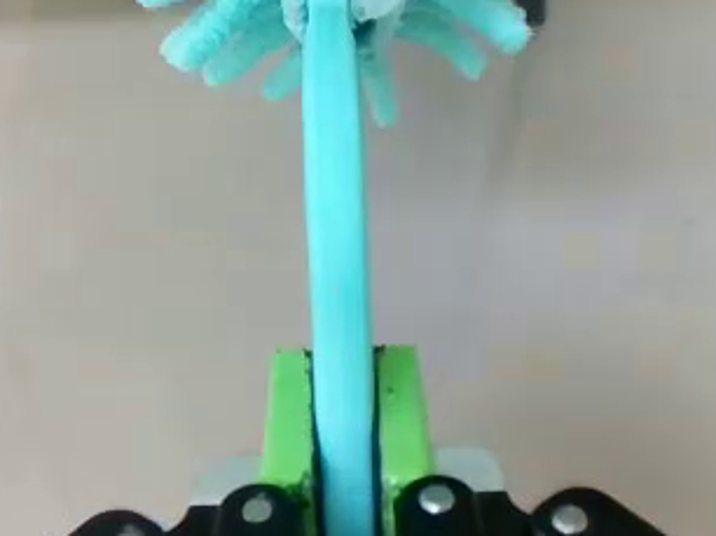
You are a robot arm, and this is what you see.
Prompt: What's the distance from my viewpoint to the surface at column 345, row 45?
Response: The depth is 0.132 m.

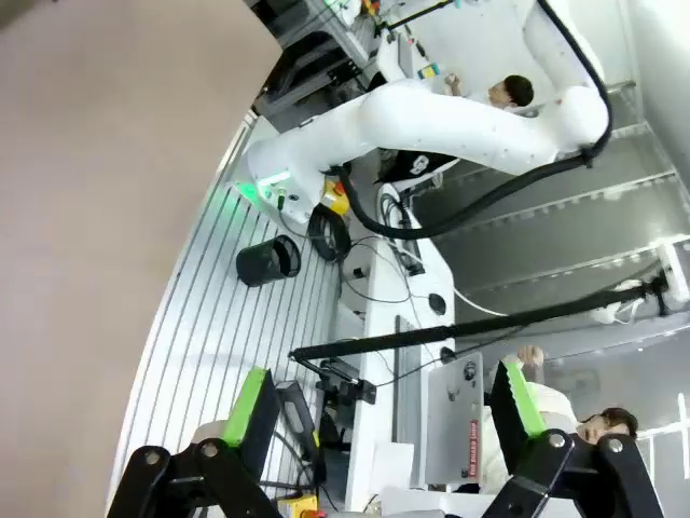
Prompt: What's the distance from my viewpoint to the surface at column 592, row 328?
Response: The depth is 2.117 m.

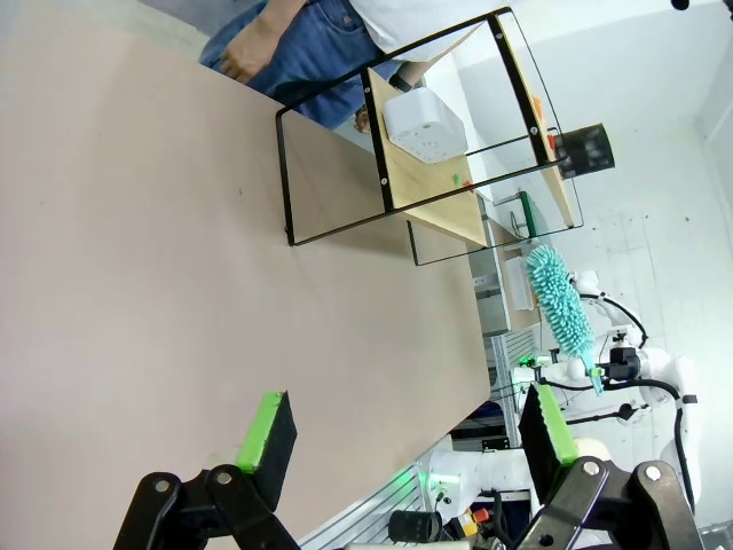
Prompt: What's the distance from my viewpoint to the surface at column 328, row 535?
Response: The depth is 0.664 m.

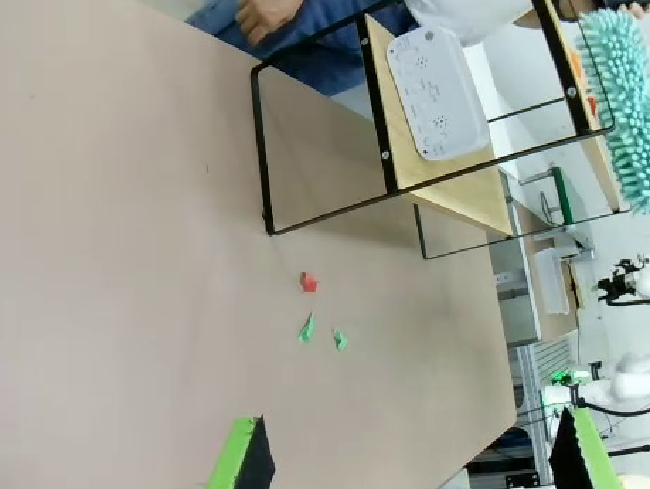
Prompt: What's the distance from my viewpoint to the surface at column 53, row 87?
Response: The depth is 0.367 m.

